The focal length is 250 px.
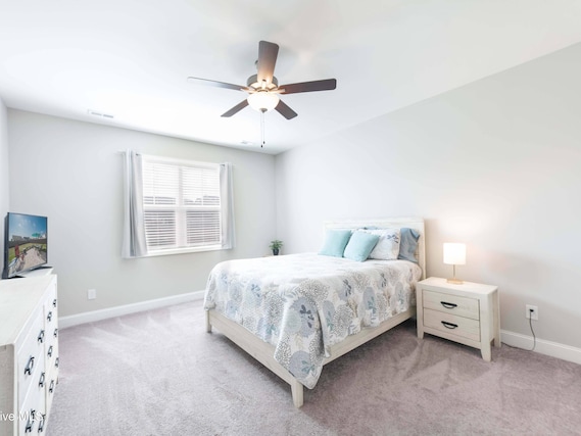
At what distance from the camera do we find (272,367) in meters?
1.91

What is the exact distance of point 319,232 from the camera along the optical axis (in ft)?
14.3

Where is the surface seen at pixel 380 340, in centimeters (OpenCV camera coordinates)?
(90, 125, 262)

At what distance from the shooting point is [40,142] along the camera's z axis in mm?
2855

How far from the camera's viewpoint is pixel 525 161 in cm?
246

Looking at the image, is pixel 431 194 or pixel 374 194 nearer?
pixel 431 194

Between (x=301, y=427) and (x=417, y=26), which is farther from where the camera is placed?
(x=417, y=26)

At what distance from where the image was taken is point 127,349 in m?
2.41

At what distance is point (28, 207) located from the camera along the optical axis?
2.78 m

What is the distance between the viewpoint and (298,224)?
15.6ft

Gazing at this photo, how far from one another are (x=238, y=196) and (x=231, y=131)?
1.30 meters

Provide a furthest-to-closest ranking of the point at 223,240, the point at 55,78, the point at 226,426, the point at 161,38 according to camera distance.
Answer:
1. the point at 223,240
2. the point at 55,78
3. the point at 161,38
4. the point at 226,426

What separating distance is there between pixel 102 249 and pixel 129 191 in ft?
2.79

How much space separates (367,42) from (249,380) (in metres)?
2.77

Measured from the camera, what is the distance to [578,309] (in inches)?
88.1

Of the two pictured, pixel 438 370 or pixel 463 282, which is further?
pixel 463 282

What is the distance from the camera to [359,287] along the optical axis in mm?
2184

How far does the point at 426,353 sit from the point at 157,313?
10.6 feet

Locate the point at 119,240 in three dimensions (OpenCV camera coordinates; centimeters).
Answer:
(-238, 31, 338)

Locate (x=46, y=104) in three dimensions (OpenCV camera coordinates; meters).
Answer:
(-2.73, -1.26, 2.66)

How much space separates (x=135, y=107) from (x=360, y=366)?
139 inches

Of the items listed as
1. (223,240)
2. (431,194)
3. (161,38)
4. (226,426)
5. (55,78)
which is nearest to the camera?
(226,426)

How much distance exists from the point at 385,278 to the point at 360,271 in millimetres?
327
